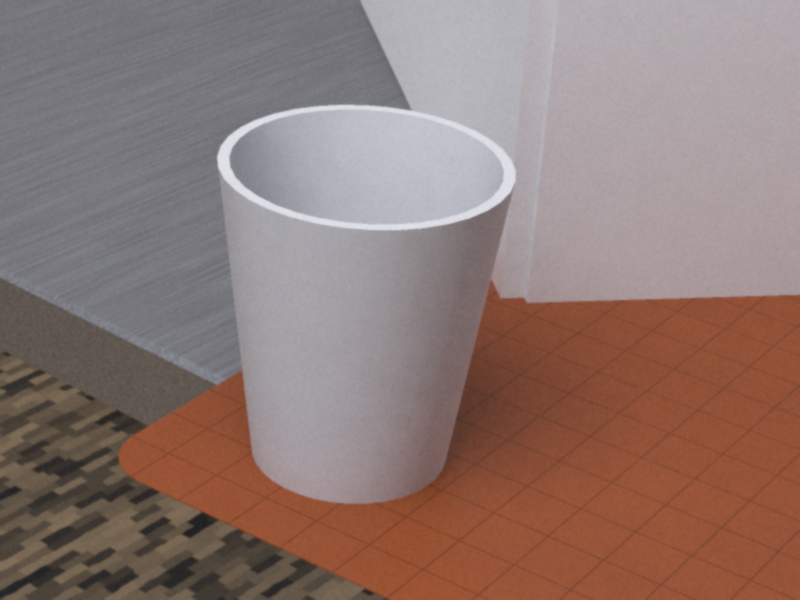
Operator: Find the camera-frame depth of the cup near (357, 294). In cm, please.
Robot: 52.0
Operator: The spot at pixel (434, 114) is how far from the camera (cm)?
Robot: 75.7
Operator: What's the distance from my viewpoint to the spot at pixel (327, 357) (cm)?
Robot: 53.2
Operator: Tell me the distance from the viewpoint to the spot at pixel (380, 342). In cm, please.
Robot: 52.9
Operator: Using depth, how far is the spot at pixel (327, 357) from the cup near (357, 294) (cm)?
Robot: 2.2
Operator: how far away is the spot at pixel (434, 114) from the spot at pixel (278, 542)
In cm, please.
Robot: 25.5
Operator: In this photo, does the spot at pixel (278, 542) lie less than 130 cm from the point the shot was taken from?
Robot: yes
